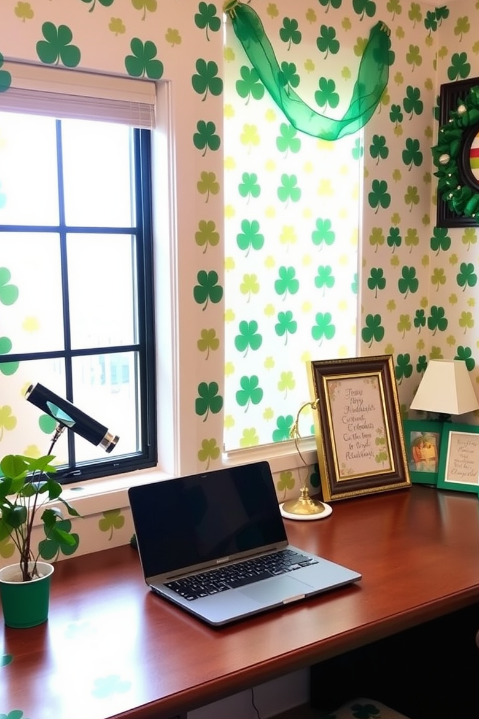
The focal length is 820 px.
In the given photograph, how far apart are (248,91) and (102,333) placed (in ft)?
2.56

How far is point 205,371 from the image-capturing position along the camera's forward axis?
2.25 meters

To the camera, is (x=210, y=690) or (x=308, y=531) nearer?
(x=210, y=690)

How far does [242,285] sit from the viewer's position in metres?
2.37

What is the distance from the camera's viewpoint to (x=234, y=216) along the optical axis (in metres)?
2.33

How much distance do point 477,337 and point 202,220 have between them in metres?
1.02

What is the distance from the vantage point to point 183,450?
2226 mm

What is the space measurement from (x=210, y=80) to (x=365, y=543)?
1.27 m

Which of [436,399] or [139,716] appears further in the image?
[436,399]

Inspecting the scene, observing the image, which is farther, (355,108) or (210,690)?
(355,108)

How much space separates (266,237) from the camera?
2.41 meters

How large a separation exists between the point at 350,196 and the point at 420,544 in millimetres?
1100

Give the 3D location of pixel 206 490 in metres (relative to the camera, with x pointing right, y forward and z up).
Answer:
(-0.08, 1.95, -0.31)

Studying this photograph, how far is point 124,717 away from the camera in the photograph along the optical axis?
1.35 meters

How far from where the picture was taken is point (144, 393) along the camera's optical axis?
2.26 metres

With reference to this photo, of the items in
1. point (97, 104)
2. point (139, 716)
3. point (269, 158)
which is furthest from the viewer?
point (269, 158)

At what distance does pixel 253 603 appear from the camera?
5.68 ft

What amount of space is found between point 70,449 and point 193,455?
1.08 feet

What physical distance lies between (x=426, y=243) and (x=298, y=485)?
0.94m

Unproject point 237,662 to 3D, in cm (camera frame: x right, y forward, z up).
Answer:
(0, 151, -56)

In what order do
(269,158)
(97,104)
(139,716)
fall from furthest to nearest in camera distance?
(269,158) > (97,104) > (139,716)

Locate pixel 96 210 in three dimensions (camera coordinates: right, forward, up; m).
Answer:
(-0.37, 2.15, 0.39)

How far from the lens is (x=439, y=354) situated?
2.78 metres
